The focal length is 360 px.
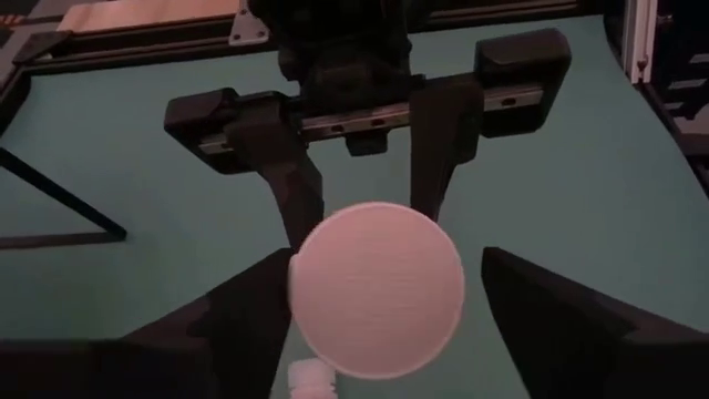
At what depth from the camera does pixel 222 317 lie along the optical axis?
0.07m

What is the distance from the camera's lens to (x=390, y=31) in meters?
0.15

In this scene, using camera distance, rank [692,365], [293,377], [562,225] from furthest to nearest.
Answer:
[562,225] > [293,377] > [692,365]

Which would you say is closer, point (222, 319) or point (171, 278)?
point (222, 319)

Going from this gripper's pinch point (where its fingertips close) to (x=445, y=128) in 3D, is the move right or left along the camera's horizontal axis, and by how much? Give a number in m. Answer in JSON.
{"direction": "right", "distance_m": 0.024}

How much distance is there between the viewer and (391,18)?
0.15 metres

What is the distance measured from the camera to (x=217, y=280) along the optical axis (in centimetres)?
30.1

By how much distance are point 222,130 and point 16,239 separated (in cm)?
32.7

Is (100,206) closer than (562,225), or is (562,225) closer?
(562,225)

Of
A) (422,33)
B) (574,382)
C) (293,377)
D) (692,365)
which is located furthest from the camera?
(422,33)

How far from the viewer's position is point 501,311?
94mm

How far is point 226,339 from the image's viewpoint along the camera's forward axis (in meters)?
0.06

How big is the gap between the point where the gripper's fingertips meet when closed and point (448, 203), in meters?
0.22

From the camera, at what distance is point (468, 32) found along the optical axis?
0.42 metres

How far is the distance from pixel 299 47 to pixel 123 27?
0.48 metres

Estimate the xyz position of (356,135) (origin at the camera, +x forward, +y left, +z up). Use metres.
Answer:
(0.175, 0.001, 0.033)

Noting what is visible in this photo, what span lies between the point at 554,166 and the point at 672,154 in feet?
0.34

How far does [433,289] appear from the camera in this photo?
0.08m

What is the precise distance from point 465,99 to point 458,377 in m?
0.20

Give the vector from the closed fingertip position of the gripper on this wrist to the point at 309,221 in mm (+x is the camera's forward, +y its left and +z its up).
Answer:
(39, 30, 12)

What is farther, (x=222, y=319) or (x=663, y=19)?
(x=663, y=19)

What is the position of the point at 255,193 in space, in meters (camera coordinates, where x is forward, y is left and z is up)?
(0.340, 0.097, 0.009)

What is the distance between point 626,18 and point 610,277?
28.5cm

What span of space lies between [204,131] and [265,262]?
102mm

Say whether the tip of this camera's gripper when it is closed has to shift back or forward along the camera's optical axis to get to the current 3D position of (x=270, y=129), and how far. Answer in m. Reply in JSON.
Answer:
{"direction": "forward", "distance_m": 0.039}

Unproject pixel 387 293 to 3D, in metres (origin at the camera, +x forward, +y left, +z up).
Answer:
(0.083, -0.007, -0.021)

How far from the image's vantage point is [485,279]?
105 millimetres
